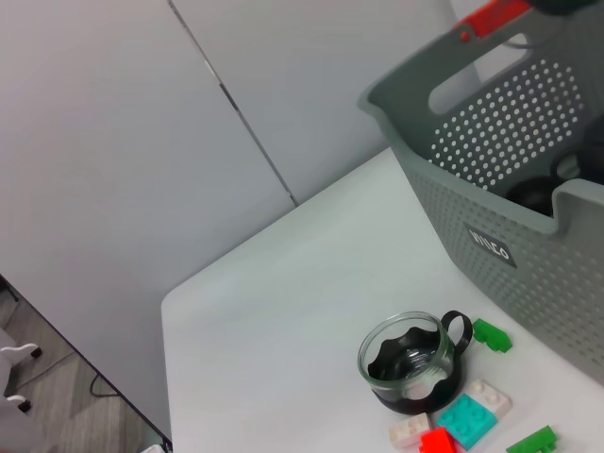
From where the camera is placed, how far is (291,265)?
2.374 feet

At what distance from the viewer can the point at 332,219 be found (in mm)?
761

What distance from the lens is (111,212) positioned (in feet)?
2.547

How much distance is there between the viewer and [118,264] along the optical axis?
0.808 m

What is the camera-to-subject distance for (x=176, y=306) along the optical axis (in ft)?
2.620

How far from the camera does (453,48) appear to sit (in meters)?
0.521

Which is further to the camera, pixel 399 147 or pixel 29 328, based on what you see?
pixel 29 328

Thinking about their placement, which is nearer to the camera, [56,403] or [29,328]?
[56,403]

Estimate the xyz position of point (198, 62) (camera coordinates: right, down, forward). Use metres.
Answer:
(-0.140, -0.215, 0.739)

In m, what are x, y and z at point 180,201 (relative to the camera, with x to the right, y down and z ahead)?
(-0.177, -0.040, 0.799)

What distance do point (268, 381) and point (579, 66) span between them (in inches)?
16.81

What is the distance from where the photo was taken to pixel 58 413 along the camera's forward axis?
2085 millimetres

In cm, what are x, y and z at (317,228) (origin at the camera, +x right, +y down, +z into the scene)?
(1.3, -0.2, 76.3)

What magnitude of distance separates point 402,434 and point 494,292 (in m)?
0.132

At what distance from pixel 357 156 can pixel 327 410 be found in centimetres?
45.4

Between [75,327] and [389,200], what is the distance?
48.2cm

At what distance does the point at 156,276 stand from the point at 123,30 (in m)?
0.336

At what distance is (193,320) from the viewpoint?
29.21 inches

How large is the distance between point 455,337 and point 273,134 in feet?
1.410

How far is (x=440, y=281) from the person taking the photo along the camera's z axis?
0.553 meters

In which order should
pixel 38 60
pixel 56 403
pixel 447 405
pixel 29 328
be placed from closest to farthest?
1. pixel 447 405
2. pixel 38 60
3. pixel 56 403
4. pixel 29 328

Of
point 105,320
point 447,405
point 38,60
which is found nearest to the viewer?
point 447,405

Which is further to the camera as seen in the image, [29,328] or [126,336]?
[29,328]
